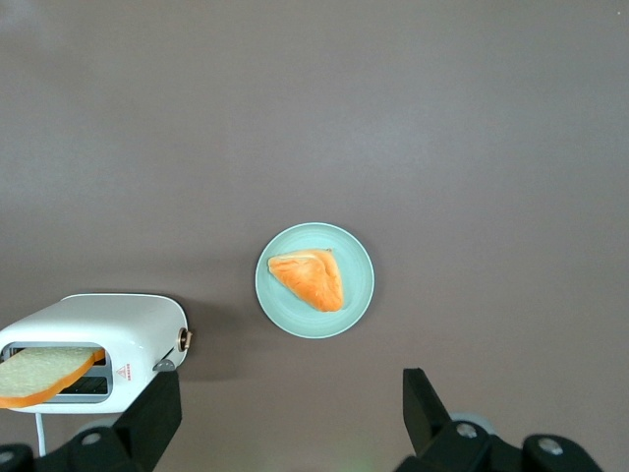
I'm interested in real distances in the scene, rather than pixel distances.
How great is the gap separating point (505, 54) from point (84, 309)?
786mm

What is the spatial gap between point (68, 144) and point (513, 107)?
74.9 centimetres

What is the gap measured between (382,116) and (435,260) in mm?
261

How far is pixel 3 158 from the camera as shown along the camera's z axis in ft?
2.077

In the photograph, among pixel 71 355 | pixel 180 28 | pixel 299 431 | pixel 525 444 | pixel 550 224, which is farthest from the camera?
pixel 299 431

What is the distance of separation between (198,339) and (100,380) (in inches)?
6.60

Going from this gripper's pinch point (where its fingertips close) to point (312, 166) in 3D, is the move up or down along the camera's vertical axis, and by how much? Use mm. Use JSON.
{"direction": "up", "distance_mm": 171}

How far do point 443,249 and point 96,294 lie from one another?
602mm

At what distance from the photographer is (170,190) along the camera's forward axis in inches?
25.23

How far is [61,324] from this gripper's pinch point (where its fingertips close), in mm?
505

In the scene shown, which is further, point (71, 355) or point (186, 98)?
point (186, 98)

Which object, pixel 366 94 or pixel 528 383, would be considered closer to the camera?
pixel 366 94

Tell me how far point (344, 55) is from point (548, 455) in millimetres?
635

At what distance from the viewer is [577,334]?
0.677 m

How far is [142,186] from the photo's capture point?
0.640 metres

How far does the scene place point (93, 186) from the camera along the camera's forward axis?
0.639 m

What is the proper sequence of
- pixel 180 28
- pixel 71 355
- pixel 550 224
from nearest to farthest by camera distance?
pixel 71 355 → pixel 180 28 → pixel 550 224

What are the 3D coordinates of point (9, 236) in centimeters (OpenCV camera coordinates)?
(-53.5, -0.1, 64.9)

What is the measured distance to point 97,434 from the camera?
96mm

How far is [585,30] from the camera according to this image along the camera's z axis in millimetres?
616

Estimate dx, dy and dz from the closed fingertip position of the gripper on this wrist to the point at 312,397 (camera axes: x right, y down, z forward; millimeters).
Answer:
(-3, 239, 532)

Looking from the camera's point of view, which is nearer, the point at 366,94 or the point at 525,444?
the point at 525,444

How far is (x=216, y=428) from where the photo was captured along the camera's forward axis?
69.3 cm

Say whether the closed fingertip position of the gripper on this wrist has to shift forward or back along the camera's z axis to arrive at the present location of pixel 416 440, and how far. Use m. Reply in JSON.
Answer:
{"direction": "back", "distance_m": 0.034}

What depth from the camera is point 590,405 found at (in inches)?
27.26

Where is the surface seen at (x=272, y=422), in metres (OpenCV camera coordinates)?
(-0.085, 0.341, 0.692)

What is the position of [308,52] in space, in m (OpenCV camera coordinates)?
(-0.017, -0.301, 0.616)
